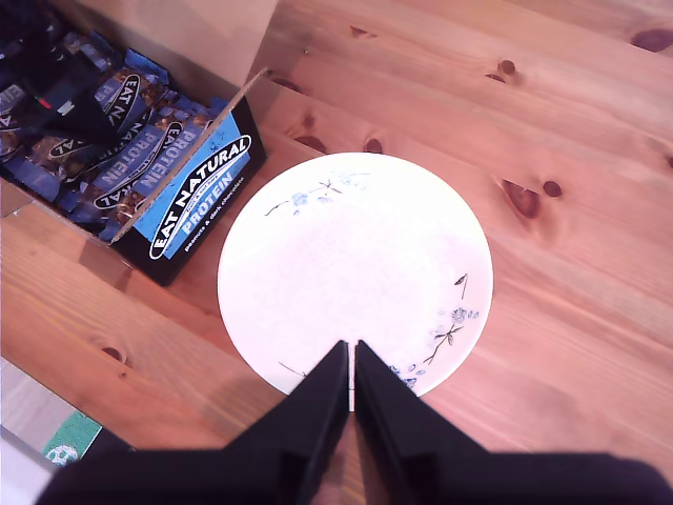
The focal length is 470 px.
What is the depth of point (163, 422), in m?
0.339
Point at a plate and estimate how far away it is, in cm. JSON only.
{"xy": [355, 247], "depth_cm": 37.2}
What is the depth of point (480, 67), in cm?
44.2
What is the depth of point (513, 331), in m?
0.348
